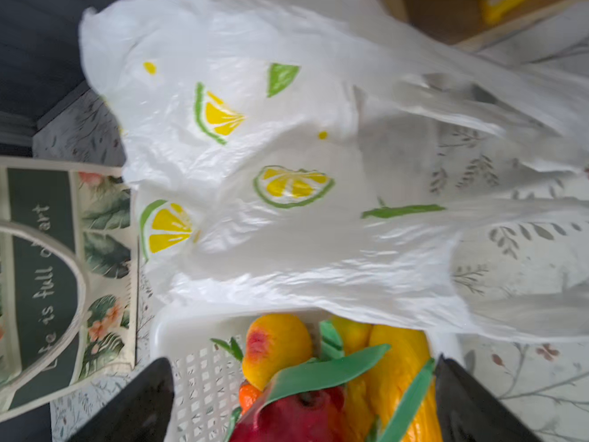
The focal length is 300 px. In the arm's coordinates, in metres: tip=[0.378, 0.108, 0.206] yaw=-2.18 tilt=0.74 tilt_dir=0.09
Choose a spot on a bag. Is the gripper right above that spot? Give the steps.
Bag: pixel (13, 319)
Where the gripper would land: (367, 321)
Gap right in the picture ≈ -0.404 m
Gap up in the picture ≈ -0.050 m
Picture right, in the arm's axes = (cos(yaw), sin(yaw)) = (cos(-2.18), sin(-2.18)) = (-0.572, -0.820)
Picture up, in the arm's axes = (-sin(yaw), cos(yaw)) = (0.820, -0.572)
Move = gap right * picture right + gap up * picture up = -0.404 * (-0.572, -0.820) + (-0.050) * (0.820, -0.572) = (0.190, 0.360) m
Target = tip + move = (0.378, 0.108) + (0.190, 0.360) = (0.568, 0.468) m
Distance to move = sqrt(0.190^2 + 0.360^2) = 0.407 m
Lined up (within 0.02 m)? 0.407 >= 0.02, so no
